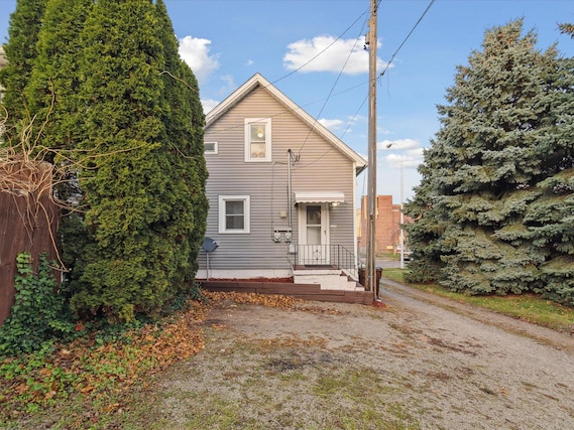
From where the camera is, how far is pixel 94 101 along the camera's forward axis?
425cm

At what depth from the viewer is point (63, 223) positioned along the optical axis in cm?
414

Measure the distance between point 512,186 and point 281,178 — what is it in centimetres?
758

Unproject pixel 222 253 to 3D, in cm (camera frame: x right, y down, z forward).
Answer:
(-216, 128, 1058)

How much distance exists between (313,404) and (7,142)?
5087 mm

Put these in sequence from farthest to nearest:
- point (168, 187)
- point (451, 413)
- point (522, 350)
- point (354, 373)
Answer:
point (522, 350)
point (168, 187)
point (354, 373)
point (451, 413)

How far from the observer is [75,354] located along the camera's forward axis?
356 cm

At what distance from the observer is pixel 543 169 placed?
32.8 feet

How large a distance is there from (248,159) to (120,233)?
692 centimetres

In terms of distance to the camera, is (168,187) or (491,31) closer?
(168,187)

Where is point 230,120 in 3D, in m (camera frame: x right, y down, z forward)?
(-1.93, -3.22, 10.78)

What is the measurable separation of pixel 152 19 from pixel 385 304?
8.13 metres

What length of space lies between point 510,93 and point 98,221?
12.2 metres

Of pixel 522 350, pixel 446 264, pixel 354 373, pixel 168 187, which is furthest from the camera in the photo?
pixel 446 264

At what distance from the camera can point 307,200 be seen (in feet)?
32.7

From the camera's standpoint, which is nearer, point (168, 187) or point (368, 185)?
point (168, 187)

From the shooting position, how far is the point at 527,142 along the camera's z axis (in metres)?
9.87

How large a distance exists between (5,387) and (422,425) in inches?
149

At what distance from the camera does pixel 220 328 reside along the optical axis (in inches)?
208

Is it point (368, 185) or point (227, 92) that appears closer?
point (368, 185)

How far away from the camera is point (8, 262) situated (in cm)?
329

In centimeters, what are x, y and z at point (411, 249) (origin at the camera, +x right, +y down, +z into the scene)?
(525, 145, 1359)

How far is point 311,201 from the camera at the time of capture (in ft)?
33.0
